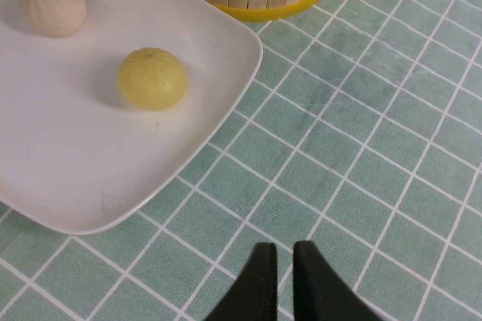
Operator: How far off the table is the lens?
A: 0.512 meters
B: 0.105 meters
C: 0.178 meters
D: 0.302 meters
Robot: D
